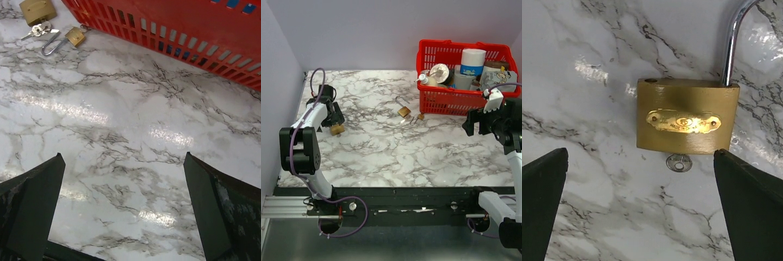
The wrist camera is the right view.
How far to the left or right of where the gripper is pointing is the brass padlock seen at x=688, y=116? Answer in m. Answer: Right 0.031 metres.
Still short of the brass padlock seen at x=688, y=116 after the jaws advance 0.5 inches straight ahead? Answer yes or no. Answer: Yes.
